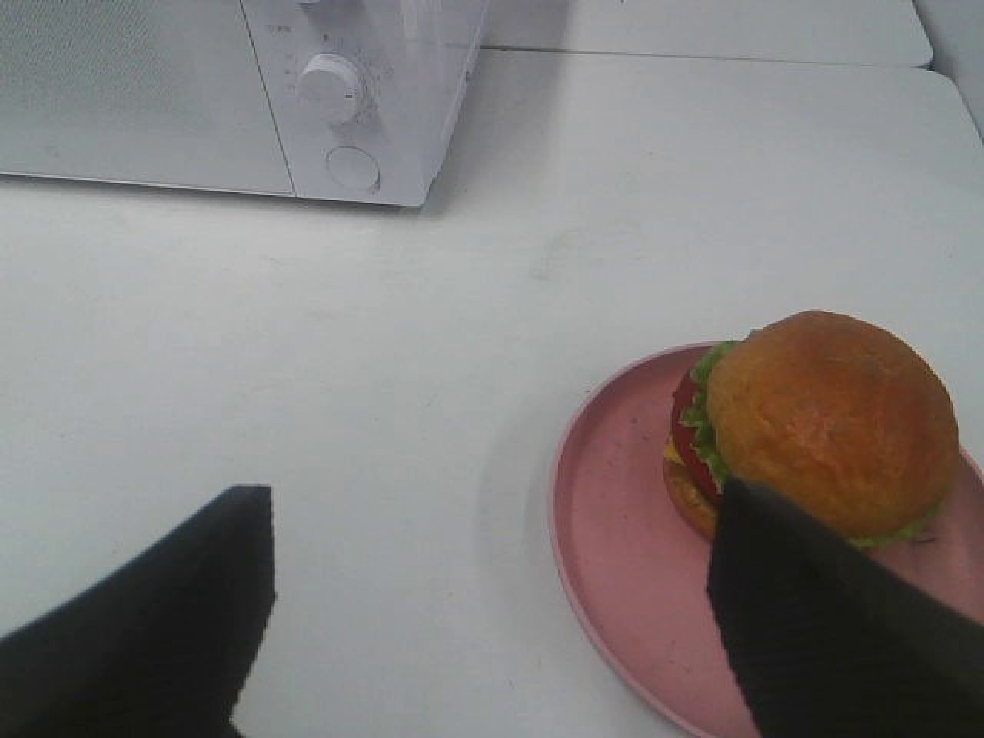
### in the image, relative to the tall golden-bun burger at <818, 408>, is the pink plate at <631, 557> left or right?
left

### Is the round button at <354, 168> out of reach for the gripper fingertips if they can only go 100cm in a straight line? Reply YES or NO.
NO

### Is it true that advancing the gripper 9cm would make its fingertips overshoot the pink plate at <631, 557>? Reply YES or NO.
NO

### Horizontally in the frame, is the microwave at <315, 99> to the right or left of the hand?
left

